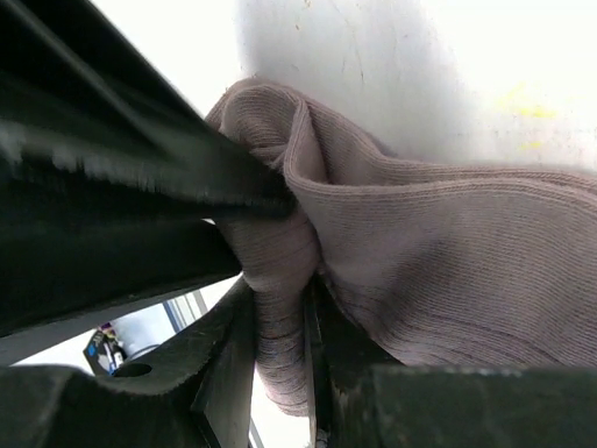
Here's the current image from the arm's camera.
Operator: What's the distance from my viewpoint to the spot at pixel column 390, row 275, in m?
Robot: 0.125 m.
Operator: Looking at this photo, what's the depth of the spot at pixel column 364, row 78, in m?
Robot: 0.105 m.
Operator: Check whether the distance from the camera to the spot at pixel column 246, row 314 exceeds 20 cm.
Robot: No.
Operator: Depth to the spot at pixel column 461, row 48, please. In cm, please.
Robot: 8.4 cm.
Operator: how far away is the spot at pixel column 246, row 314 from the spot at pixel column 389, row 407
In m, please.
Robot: 0.088 m.
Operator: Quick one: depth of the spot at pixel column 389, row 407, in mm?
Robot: 33 mm.
